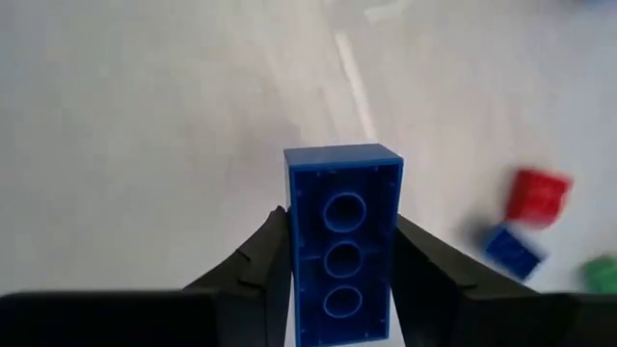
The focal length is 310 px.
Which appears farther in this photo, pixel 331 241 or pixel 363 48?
pixel 363 48

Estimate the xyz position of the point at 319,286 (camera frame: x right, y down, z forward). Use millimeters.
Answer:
(4, 36, 97)

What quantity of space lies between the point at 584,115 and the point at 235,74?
292mm

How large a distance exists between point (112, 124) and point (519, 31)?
32.6cm

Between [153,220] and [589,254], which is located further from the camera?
[589,254]

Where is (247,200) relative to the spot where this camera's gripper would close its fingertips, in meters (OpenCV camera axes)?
(-0.057, 0.004, 0.137)

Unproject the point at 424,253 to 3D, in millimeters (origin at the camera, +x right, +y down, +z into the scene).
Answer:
(28, 19, 73)

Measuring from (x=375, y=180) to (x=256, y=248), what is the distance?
0.127 feet

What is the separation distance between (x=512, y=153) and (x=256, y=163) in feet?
0.698

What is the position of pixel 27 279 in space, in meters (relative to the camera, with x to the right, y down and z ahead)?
(-0.214, 0.082, 0.239)

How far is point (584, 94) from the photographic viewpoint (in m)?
0.261

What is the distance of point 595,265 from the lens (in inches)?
11.04

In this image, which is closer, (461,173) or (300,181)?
(300,181)

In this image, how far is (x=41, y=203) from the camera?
0.233 m

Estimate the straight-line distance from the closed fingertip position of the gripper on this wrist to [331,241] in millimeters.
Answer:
18

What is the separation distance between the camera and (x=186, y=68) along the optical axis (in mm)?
231

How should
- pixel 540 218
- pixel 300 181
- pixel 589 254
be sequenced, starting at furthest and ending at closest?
pixel 589 254 > pixel 540 218 > pixel 300 181

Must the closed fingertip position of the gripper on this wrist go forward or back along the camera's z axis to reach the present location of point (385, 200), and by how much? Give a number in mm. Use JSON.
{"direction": "back", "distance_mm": 18}

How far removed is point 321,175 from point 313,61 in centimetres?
17.3

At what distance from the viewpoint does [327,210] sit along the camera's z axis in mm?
93

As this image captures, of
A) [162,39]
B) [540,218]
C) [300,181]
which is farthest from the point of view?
[540,218]

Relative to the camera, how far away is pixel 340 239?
0.300ft

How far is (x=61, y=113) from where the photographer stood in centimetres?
22.7

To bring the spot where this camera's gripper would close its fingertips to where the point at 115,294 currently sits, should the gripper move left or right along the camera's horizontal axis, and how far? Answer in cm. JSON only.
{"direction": "left", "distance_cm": 3.2}

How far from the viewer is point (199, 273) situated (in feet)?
0.820

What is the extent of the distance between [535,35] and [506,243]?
17.0cm

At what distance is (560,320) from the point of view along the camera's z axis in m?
0.039
